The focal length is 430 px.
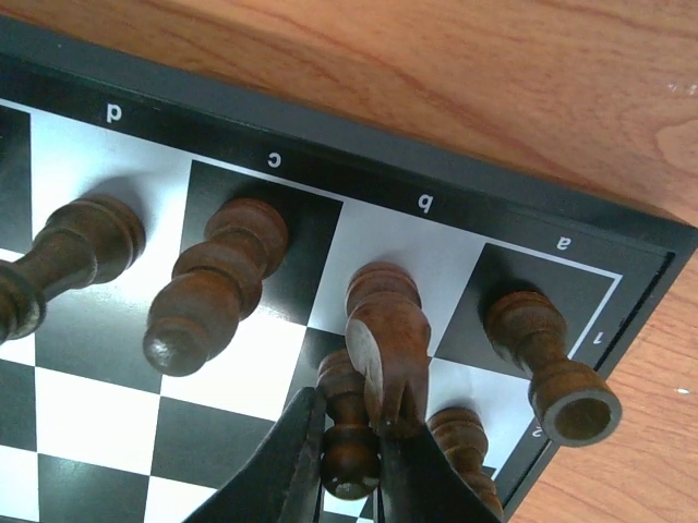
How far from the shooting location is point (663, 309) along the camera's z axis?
0.383 ft

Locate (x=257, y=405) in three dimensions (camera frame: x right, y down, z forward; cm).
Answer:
(-2.4, 3.8, 11.1)

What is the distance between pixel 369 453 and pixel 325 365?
0.075ft

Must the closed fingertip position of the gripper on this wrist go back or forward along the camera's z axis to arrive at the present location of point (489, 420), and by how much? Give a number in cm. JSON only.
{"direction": "forward", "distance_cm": 1.8}

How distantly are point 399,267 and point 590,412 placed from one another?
0.146ft

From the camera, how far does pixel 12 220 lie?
9.1 centimetres

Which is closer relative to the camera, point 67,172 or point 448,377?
point 67,172

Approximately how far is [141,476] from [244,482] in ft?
0.29

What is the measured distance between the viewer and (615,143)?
0.324ft

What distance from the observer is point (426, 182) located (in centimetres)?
8.6

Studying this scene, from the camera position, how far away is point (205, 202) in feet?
0.29

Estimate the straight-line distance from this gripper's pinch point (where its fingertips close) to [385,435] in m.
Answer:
0.03

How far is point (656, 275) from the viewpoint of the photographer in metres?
0.10

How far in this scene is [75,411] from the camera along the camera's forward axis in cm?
11.3

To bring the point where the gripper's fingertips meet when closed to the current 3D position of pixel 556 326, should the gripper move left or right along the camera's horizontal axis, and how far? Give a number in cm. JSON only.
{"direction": "right", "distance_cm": 4.2}

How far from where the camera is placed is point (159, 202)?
89 mm

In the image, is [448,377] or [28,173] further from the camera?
[448,377]

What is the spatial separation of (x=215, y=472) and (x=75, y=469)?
1.59 inches

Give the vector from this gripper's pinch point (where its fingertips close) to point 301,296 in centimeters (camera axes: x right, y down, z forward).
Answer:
(-1.2, -2.6, 0.2)

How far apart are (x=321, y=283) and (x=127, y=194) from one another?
45 millimetres

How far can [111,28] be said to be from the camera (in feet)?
0.30

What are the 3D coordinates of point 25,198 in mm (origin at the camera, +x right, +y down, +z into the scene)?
(-68, -13, 89)

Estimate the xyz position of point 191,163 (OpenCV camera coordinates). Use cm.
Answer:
(-3.2, -1.9, 8.5)
